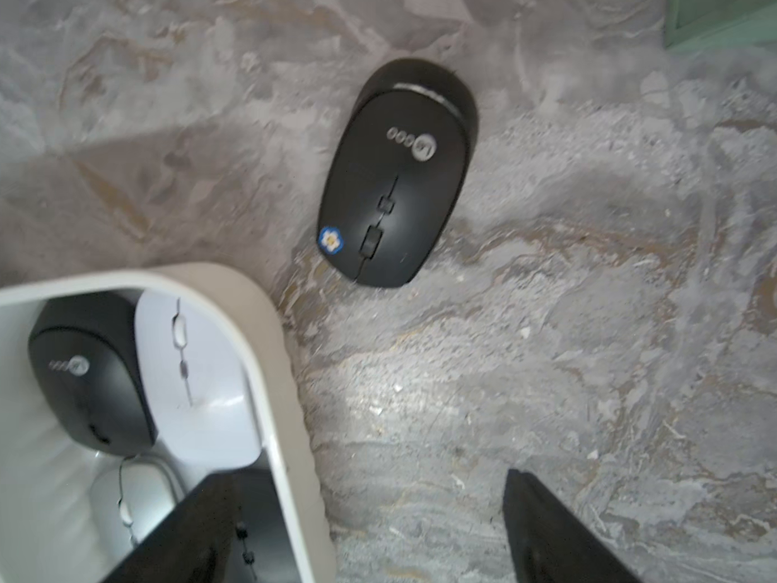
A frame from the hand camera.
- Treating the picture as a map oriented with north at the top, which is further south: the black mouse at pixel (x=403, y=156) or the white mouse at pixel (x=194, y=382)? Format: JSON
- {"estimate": "the white mouse"}
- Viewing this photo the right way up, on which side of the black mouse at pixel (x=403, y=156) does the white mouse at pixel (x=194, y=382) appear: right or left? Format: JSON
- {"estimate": "left"}
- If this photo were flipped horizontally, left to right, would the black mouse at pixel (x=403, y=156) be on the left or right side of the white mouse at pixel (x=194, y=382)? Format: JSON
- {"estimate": "left"}
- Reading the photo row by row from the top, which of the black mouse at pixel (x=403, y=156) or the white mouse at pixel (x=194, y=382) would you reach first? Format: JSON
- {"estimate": "the black mouse"}
